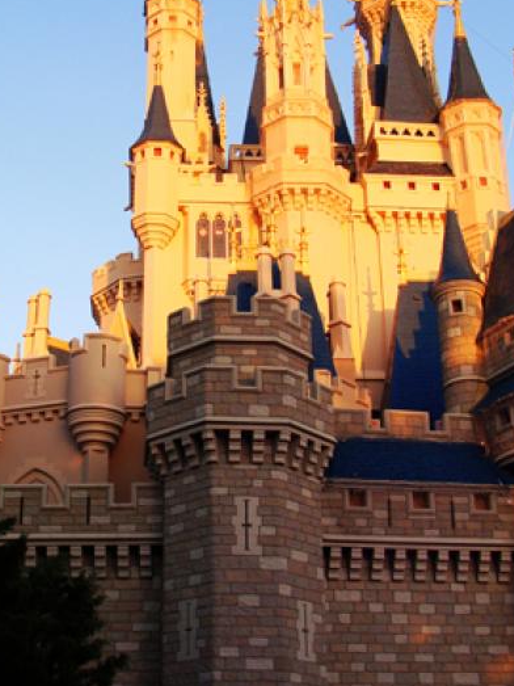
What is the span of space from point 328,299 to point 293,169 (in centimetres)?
554

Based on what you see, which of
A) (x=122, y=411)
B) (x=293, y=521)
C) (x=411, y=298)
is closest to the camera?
(x=293, y=521)

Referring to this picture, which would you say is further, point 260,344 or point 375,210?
point 375,210

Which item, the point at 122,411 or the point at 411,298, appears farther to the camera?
the point at 411,298

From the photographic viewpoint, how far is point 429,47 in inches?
2127

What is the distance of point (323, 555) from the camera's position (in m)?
23.0

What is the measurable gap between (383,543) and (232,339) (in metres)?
4.84

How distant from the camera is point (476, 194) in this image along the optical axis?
44088 mm

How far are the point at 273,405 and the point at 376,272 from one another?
2244 cm

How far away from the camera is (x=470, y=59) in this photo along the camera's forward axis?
1848 inches

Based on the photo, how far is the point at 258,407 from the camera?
867 inches

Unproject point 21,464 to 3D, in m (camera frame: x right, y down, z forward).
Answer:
(-5.94, 3.08, 31.10)

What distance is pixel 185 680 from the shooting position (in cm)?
2069

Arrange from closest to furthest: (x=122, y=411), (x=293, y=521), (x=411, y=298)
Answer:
1. (x=293, y=521)
2. (x=122, y=411)
3. (x=411, y=298)

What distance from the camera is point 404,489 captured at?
24.0 metres

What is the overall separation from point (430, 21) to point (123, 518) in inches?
1522

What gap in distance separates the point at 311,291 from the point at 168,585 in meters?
14.7

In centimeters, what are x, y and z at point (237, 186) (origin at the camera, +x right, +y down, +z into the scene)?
(-69, -565, 4472)

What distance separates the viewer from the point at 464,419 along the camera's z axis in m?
25.9

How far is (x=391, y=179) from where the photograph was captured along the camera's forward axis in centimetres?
4540

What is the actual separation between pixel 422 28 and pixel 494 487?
1380 inches

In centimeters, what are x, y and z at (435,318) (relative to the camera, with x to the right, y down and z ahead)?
(567, -79, 3928)

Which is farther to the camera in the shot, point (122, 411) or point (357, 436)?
point (122, 411)
